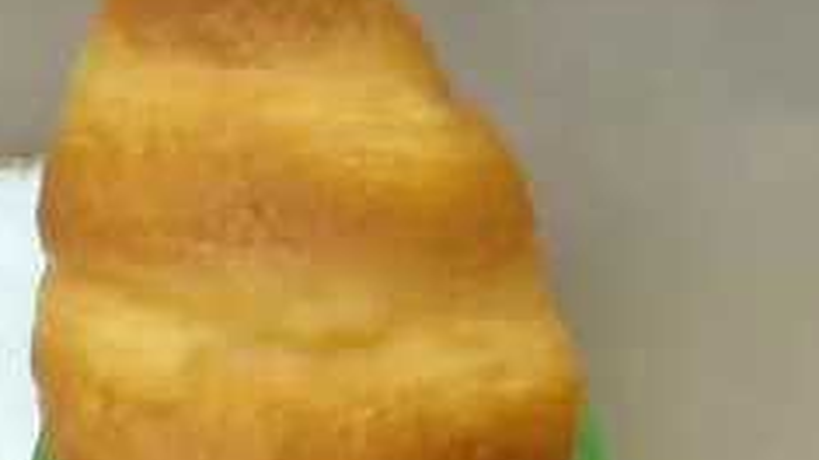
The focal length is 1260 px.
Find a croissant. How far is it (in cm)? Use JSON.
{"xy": [297, 245], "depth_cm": 10.6}
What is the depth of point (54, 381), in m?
0.113
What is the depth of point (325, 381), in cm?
10.4
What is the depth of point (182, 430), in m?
0.103
